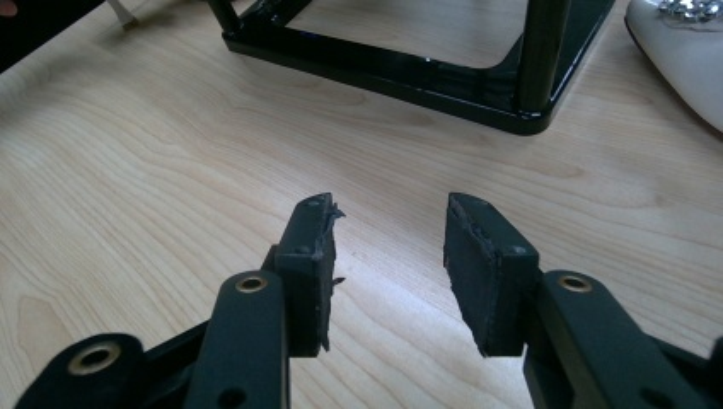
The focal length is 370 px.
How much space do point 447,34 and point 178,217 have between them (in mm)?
217

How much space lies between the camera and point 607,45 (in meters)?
0.22

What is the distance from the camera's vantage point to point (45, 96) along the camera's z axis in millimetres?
357

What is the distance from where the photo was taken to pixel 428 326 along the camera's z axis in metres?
0.16

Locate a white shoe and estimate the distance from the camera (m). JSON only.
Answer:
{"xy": [682, 51], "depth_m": 0.171}

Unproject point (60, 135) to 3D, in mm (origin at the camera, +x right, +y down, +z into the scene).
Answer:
(-255, -58, 313)

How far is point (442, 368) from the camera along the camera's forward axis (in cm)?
14.8

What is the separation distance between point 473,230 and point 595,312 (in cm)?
2.8

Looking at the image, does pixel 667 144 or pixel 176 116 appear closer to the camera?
pixel 667 144

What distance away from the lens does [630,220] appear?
0.528 ft

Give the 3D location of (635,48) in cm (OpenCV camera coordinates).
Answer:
(15.9, -9.0, 21.2)

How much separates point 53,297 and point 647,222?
0.31 metres

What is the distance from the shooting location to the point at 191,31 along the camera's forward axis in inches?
13.99

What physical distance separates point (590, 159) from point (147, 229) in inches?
9.95

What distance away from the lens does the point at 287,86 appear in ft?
0.90

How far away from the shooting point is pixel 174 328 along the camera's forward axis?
0.19m

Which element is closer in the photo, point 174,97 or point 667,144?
point 667,144

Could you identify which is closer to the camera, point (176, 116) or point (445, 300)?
point (445, 300)
